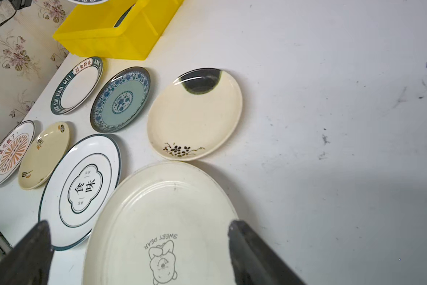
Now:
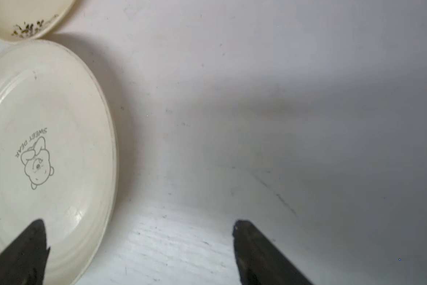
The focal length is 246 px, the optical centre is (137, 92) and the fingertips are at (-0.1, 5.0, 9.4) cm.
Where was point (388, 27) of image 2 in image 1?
out of view
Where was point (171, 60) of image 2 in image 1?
[304, 222]
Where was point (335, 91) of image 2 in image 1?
out of view
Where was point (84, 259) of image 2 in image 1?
out of view
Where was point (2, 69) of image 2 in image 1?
[151, 174]
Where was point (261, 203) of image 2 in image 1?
out of view
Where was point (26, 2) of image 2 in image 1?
[179, 130]
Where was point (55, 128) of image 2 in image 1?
[185, 238]
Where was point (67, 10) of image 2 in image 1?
[214, 149]
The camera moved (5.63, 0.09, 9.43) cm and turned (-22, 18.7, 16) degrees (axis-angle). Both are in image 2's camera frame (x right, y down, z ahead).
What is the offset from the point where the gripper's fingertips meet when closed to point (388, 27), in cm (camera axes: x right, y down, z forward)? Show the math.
Same point in image 1: out of view, so can't triangulate
Estimated depth ≈ 13.5 cm
Right of the camera ≈ 13.9 cm
Down from the camera ≈ -3.4 cm
Offset = (right, down, depth) - fingertips = (13.9, -3.4, 13.5) - (-0.1, 5.0, 9.4) = (14.0, -8.4, 4.1) cm
Between the fingers? no
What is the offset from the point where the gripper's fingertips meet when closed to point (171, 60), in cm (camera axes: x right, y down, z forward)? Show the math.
Same point in image 1: (304, 222)
Lens distortion: small
Corrected for the turn = (304, 222) rotated by (22, -18.7, -16) degrees = (208, 79)
Disparity in x = 208 - 171 = 37 px
Pixels from centre = 208 - 137 = 71 px
Depth = (focal length × move right - pixels from centre × move ahead) / disparity = (246 × 5.63 - 71 × 9.43) / 37 = (1384.98 - 669.53) / 37 = 715.45 / 37 = 19.3 cm
Right of the camera = (x - centre x) × depth / focal length = (171 - 137) × 19.3 / 246 = 2.7 cm
Down from the camera = (y - centre y) × depth / focal length = (60 - 92) × 19.3 / 246 = -2.5 cm
Offset = (right, down, depth) - fingertips = (2.7, -2.5, 19.3) - (-0.1, 5.0, 9.4) = (2.8, -7.5, 9.9) cm
Between the fingers? no
